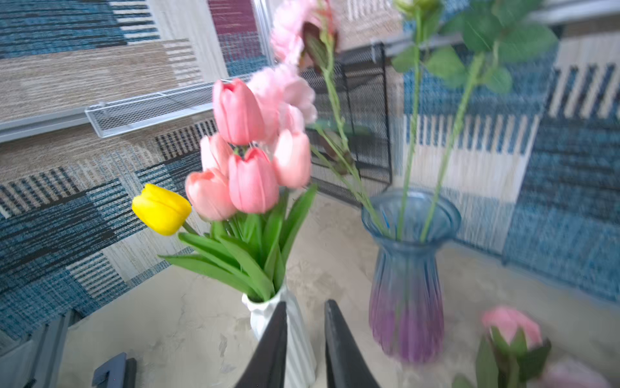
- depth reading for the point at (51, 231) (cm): 49.7
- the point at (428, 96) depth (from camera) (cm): 43.8
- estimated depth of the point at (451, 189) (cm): 47.8
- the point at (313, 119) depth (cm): 21.9
